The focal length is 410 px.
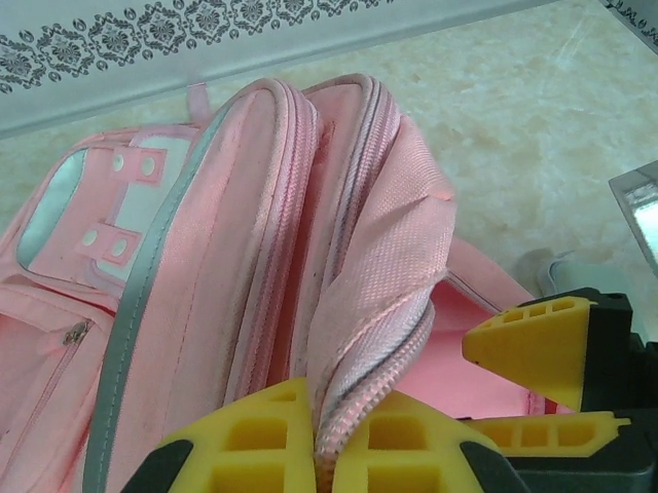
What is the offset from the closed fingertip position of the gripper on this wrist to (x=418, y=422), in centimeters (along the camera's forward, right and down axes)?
(-2.4, 1.6, -0.4)

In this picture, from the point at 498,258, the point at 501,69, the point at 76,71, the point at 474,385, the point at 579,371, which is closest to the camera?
the point at 579,371

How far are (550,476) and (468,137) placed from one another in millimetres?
492

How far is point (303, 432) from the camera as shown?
67mm

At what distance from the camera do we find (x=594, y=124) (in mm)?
542

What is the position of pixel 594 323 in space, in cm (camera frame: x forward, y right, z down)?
(17.9, 12.2, 3.3)

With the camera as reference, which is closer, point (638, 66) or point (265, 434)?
point (265, 434)

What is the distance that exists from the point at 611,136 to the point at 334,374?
0.629 m

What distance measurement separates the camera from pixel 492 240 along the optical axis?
461mm

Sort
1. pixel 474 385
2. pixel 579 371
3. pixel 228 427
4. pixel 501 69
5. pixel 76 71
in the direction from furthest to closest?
pixel 501 69 > pixel 76 71 > pixel 474 385 > pixel 579 371 > pixel 228 427

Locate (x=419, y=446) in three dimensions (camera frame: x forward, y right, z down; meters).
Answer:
(0.067, 0.016, 0.033)

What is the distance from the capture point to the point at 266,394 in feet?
0.264

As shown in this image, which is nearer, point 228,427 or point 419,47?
point 228,427

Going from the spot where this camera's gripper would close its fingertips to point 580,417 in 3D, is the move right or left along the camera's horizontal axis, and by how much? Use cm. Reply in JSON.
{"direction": "right", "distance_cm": 7.6}

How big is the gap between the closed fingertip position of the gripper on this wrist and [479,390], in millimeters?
222

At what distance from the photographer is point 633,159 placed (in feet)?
1.691

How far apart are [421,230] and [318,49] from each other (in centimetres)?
60.4

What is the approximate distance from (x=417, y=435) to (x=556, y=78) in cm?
67.0

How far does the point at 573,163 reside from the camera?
0.512 m

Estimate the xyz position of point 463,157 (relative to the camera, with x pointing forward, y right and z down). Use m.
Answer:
(0.515, 0.180, -0.118)

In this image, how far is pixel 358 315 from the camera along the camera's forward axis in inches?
2.77

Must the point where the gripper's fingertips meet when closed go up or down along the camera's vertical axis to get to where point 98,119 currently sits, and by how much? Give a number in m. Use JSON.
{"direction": "up", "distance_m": 0.210}

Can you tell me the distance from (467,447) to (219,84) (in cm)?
60.3

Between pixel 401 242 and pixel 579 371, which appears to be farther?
pixel 579 371

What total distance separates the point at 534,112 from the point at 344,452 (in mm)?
610

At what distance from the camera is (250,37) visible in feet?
1.860

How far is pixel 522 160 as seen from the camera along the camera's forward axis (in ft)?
1.686
